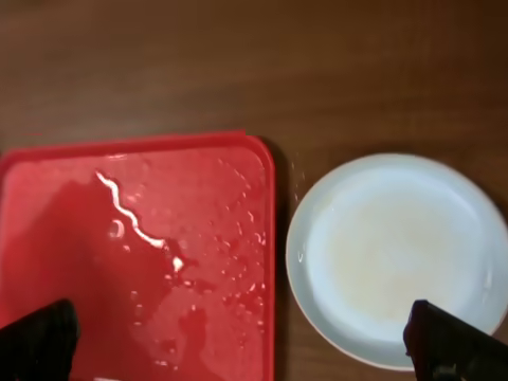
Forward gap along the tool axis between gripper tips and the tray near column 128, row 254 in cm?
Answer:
approx. 26.4 centimeters
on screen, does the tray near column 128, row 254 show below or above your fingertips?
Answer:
above
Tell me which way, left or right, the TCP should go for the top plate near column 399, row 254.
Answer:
right
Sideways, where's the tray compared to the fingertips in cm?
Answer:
left 13.6 centimeters
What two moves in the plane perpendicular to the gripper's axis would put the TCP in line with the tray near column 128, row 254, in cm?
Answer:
left 13.6 centimeters; down 16.7 centimeters
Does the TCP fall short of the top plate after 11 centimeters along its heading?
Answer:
yes
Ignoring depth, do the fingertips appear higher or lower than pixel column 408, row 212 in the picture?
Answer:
lower
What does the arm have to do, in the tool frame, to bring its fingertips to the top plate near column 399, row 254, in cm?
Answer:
right 14.6 centimeters; down 11.8 centimeters; forward 19.6 centimeters
